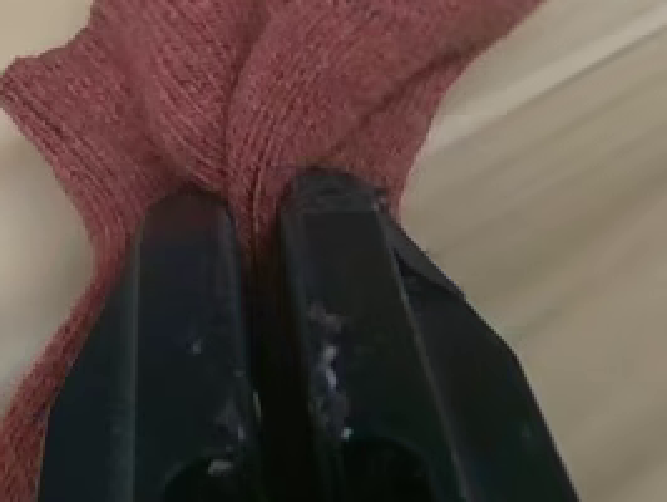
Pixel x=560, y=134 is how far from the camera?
Approximately 0.161 m.
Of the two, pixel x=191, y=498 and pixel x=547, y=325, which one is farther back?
Pixel x=547, y=325.
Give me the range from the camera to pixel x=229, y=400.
Approximately 0.068 m.
